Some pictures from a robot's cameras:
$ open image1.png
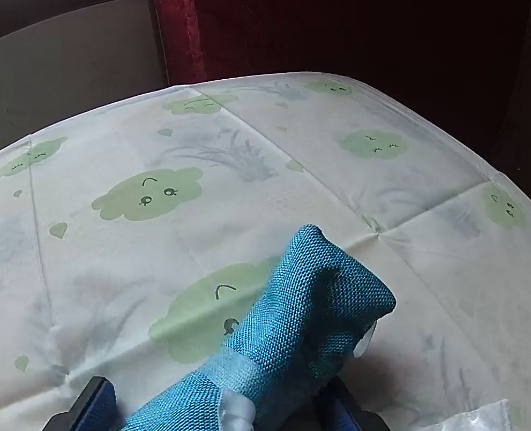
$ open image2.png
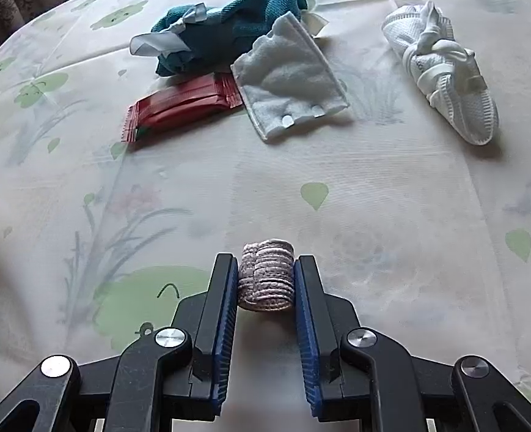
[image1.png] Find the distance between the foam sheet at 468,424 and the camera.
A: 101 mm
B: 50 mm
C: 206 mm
A

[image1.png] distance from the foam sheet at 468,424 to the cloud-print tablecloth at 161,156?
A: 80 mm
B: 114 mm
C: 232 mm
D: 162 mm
C

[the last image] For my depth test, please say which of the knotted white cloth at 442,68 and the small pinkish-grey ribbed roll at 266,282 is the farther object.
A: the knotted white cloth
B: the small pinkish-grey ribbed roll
A

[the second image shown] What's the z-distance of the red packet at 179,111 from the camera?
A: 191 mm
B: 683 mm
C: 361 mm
A

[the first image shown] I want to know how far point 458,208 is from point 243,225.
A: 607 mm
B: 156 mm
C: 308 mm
B

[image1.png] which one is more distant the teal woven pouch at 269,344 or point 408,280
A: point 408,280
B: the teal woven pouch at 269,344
A

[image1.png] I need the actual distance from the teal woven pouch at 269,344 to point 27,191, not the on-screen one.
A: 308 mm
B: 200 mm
B

